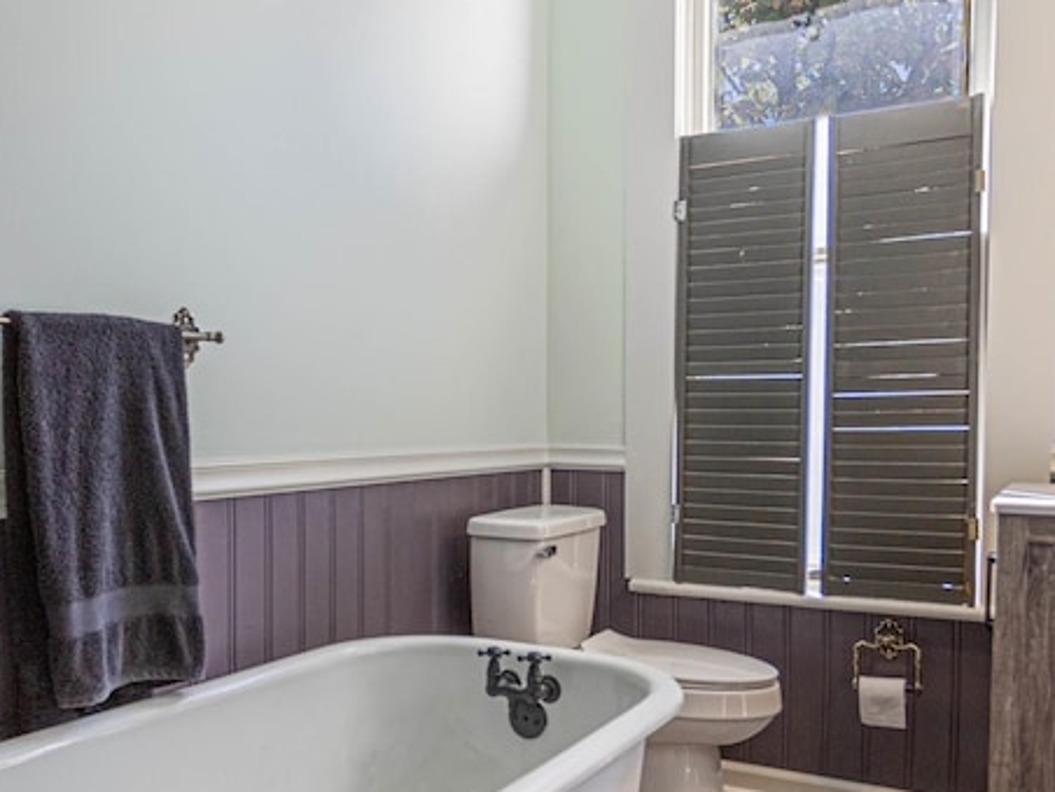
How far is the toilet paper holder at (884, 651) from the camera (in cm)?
246.7
